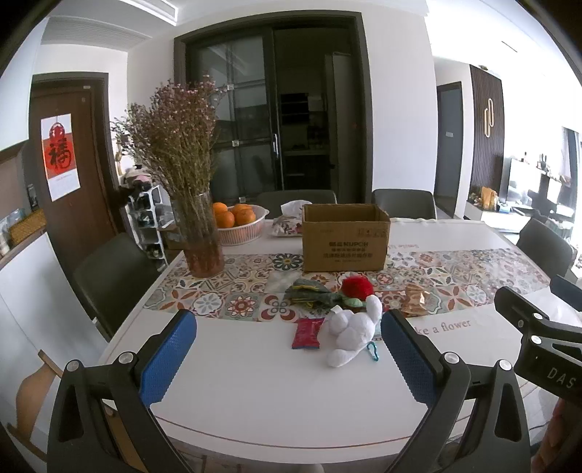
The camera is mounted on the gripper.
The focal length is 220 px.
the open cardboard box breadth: 0.230 meters
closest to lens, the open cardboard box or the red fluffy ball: the red fluffy ball
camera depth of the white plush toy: 0.363 meters
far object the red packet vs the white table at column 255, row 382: the red packet
